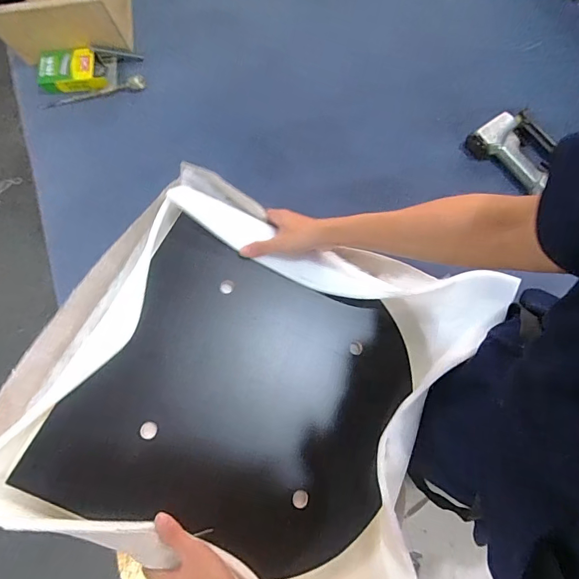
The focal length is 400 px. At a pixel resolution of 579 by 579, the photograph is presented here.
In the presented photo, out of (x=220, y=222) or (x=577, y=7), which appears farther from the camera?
(x=577, y=7)

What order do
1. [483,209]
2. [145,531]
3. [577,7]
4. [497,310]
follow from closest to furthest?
[483,209] < [145,531] < [497,310] < [577,7]

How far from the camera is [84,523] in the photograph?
496mm

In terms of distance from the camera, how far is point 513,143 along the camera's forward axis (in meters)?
0.721

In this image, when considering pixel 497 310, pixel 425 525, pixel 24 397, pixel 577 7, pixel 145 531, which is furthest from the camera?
pixel 577 7

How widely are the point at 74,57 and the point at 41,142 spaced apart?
7.17 inches

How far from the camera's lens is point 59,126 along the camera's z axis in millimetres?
802

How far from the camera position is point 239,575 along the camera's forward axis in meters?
0.493

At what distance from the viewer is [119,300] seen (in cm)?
60.0

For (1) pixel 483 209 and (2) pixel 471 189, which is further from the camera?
(2) pixel 471 189

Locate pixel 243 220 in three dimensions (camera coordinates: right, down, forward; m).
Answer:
(-0.073, -0.118, 0.652)

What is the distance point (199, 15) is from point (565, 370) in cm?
95.9

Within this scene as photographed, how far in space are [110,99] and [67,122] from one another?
0.309 feet

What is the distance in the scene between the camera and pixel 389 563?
54.3cm

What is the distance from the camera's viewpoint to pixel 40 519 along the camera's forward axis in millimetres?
495

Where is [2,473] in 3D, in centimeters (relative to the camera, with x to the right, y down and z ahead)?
(-35.1, 22.2, 53.1)

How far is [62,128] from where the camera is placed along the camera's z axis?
80.3 cm

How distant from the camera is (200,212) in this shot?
615 millimetres

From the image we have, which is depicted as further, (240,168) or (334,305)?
(240,168)

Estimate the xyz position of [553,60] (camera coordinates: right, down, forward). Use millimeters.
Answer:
(567, -493, 795)

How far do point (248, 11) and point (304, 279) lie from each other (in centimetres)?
64.6

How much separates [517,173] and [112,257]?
725 millimetres

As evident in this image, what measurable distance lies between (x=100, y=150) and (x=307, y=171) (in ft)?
1.378
